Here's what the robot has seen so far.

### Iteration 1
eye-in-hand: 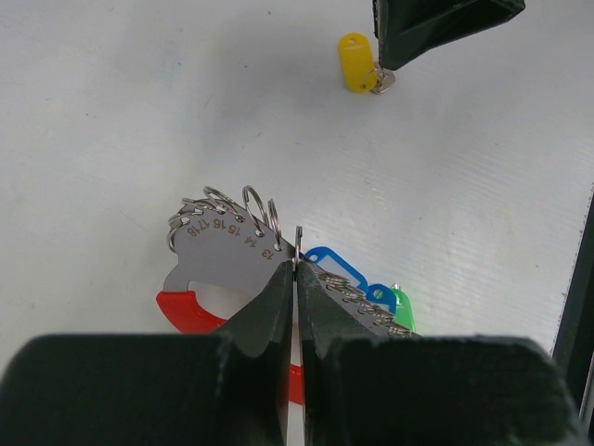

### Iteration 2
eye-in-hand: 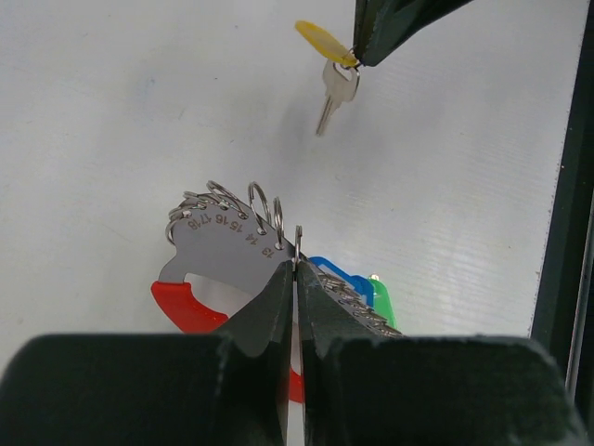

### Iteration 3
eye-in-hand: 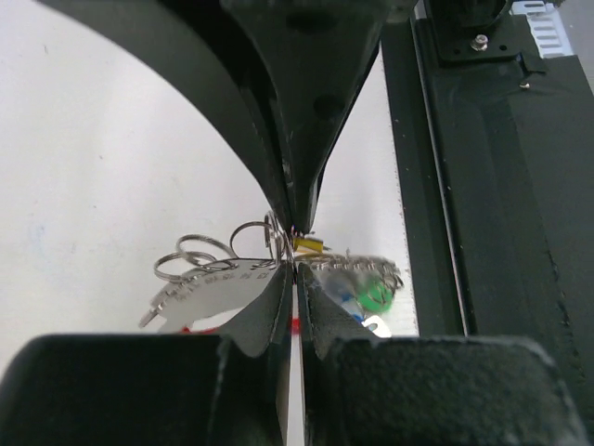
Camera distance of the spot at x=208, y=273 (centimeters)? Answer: 14.0 cm from the camera.
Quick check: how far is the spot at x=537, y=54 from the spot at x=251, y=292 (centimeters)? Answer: approx 33.8 cm
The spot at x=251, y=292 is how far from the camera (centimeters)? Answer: The depth is 14.9 cm.
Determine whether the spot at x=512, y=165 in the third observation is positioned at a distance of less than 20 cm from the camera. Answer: no
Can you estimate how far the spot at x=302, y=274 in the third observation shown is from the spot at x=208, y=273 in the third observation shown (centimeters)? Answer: The distance is about 3.8 cm.
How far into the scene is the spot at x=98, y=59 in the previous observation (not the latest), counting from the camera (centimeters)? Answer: Approximately 27.1 cm.
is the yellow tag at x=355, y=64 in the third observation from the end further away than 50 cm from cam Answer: no
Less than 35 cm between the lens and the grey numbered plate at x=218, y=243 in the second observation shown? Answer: yes
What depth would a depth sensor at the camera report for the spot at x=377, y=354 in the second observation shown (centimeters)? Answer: It's about 3.3 cm away.
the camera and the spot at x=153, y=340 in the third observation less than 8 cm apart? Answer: yes
